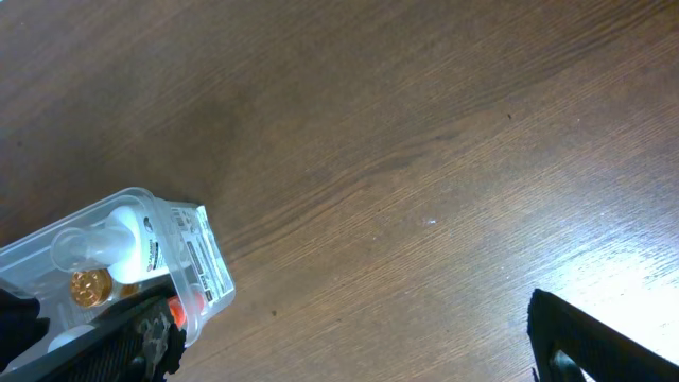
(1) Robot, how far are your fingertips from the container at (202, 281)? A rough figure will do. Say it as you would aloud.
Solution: Twenty-three centimetres.
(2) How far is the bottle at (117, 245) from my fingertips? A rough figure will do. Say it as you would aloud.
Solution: Twenty-three centimetres.
